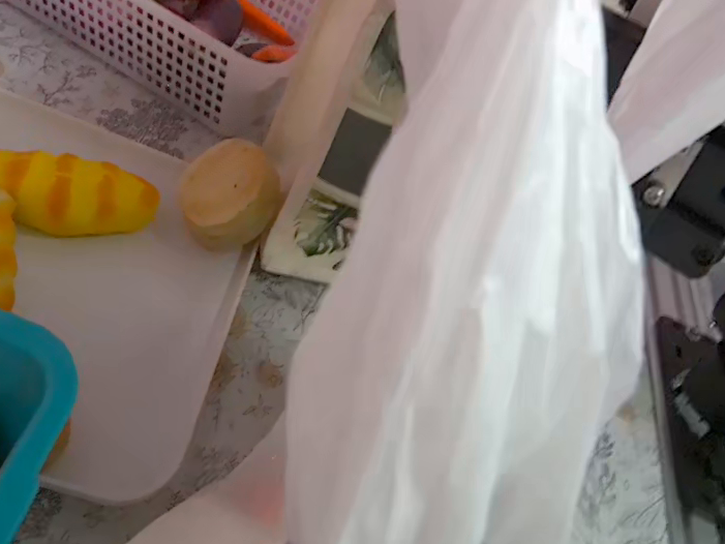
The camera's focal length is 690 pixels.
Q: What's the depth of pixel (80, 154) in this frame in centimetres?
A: 55.5
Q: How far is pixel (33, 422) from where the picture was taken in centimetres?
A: 31.4
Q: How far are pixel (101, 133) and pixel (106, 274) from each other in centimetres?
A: 13.1
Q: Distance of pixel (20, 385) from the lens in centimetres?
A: 34.1
